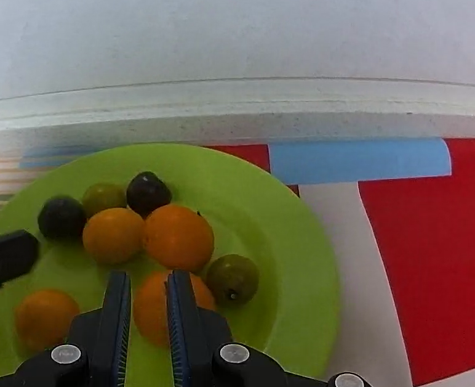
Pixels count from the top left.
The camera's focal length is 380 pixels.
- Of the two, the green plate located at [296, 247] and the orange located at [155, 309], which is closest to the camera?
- The orange.
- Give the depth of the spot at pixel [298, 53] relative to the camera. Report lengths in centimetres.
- 25.0 cm.
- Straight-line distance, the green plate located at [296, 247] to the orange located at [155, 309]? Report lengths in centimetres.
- 8.9 cm.
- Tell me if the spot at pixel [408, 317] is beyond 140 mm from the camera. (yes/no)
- Yes.
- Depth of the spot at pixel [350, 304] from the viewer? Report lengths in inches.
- 8.3 in.
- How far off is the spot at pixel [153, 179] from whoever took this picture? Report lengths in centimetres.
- 23.4 cm.
